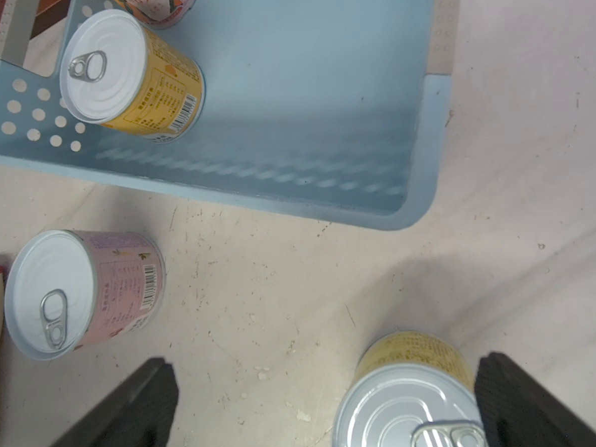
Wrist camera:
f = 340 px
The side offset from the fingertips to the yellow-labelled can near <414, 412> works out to 1.6 inches to the right.
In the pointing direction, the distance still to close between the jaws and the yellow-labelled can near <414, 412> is 1.2 inches.
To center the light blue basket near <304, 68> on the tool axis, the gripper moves 0.6 inches to the left and 1.7 inches up.
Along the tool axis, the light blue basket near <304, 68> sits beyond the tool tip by 8.1 inches.
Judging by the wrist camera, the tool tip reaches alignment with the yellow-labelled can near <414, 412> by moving down.
